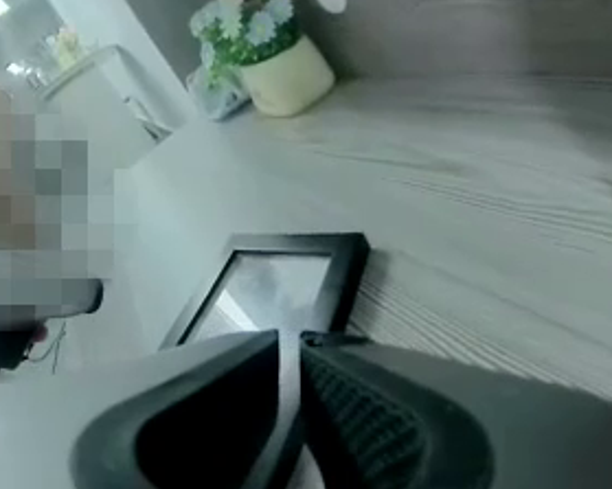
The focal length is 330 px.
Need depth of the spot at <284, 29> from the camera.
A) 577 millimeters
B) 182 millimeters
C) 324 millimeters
C)

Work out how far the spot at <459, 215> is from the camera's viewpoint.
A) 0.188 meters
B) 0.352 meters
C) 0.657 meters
A)

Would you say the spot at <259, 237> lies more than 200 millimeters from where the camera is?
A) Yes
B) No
A)

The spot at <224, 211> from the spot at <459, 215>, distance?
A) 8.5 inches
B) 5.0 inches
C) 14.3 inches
A)

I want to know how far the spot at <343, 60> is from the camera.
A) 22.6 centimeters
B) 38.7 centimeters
B)

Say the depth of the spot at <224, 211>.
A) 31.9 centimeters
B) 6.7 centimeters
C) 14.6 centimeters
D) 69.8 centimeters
A)

